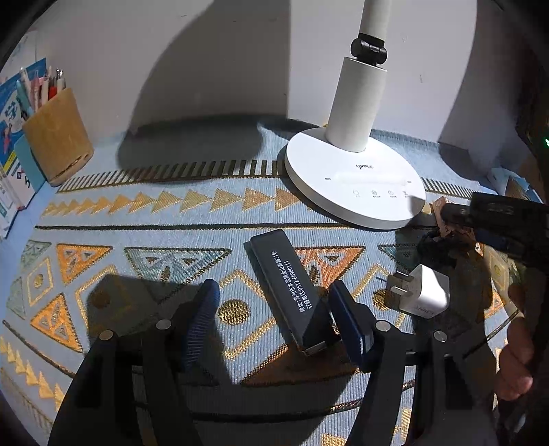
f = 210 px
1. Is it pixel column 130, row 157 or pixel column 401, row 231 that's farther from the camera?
It's pixel column 130, row 157.
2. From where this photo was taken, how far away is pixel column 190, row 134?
Roughly 0.24 m.
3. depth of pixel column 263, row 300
Maybe 0.12 m.
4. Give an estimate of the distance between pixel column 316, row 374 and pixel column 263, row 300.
They're about 0.05 m apart.
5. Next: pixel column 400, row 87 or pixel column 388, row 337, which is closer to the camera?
Looks like pixel column 388, row 337.
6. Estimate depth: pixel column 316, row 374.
Roughly 0.09 m from the viewpoint.
